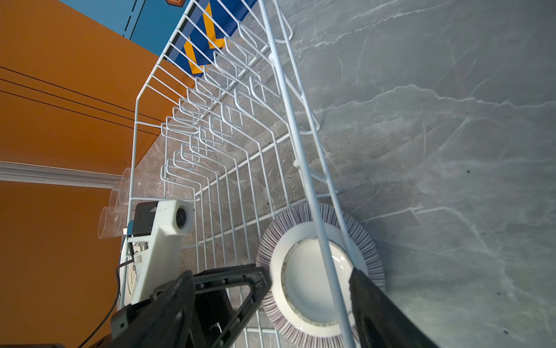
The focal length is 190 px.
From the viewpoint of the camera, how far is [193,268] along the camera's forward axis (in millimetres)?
373

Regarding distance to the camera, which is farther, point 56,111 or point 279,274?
point 56,111

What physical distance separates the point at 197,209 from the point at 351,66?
350 mm

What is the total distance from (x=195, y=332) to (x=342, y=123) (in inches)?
8.66

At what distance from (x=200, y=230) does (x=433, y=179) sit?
361 mm

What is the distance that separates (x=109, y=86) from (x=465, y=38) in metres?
0.663

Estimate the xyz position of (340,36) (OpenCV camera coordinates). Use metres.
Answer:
(0.085, -0.151, 0.237)

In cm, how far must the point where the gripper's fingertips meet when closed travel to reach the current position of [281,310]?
7.1

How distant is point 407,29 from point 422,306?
9.08 inches

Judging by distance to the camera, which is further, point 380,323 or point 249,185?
point 249,185

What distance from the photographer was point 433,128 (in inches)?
6.45

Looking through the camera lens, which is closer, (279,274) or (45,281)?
(279,274)

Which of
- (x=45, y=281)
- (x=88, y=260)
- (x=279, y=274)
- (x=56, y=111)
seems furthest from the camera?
(x=88, y=260)

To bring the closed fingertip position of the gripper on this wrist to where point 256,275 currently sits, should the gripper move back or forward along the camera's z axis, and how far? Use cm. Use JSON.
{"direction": "forward", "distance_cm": 5.5}

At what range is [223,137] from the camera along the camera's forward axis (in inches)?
14.62

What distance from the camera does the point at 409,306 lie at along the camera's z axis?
0.514 feet

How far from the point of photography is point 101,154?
0.692m

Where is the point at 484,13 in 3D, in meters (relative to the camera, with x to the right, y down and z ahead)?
(0.169, -0.115, 0.154)

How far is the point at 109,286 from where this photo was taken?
0.689 meters

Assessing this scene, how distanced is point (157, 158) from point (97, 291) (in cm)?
49.5

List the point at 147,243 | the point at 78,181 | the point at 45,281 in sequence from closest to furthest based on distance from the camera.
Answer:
1. the point at 147,243
2. the point at 45,281
3. the point at 78,181

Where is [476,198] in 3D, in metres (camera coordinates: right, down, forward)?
(0.149, 0.020, 0.141)

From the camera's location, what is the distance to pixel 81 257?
26.37 inches

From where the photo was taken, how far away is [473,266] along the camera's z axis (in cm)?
13.7

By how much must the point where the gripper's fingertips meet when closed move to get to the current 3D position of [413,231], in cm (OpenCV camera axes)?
(11.9, -0.1, 6.8)

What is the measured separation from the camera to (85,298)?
639 mm

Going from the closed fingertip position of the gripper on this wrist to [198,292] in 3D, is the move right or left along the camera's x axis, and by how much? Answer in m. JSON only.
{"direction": "left", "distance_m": 0.052}
